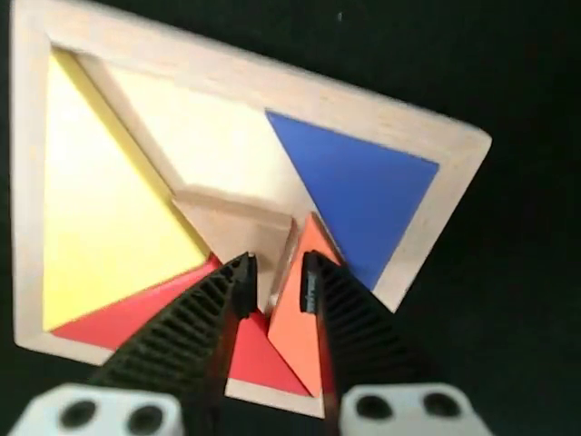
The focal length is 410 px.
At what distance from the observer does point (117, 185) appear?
0.13 m

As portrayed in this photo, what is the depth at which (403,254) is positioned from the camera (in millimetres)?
134

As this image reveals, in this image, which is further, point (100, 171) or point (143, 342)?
point (100, 171)

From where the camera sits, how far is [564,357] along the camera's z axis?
15.7 centimetres

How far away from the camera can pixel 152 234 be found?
13.3 centimetres

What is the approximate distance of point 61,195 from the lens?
128 mm

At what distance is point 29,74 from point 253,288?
85 millimetres

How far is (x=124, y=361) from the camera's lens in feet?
0.28

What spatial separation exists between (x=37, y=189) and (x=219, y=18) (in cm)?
7.6

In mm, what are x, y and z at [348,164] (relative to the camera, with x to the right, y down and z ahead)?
(18, -14, 120)

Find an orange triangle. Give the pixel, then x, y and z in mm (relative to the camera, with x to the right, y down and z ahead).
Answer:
[296, 337], at (4, 45, 148)

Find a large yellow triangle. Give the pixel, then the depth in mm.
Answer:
[110, 209], 129 mm

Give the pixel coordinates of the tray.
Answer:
[273,87]

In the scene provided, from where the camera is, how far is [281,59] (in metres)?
0.11

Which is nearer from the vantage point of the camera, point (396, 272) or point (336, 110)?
point (336, 110)

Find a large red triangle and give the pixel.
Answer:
(136, 318)

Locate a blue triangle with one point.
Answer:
[363, 186]

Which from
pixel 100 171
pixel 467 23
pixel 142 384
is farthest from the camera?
pixel 100 171

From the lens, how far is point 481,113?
114mm

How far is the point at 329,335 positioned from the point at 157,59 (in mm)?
83

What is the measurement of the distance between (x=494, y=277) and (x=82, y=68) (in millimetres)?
142

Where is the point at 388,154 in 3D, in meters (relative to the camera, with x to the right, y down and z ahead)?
(0.030, -0.016, 0.118)
